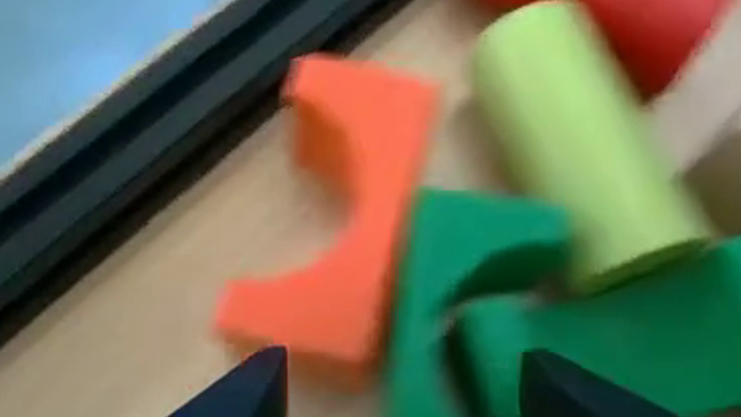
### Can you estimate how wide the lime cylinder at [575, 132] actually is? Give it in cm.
Around 2.9 cm, I'd say.

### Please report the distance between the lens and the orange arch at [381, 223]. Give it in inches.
The depth is 4.7 in.

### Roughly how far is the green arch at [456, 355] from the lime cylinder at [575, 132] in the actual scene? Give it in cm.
About 5.1 cm.

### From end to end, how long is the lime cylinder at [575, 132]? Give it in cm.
around 5.9 cm

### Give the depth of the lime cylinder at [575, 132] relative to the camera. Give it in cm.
Approximately 12.9 cm.

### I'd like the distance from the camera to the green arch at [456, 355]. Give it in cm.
Depth: 12.1 cm.

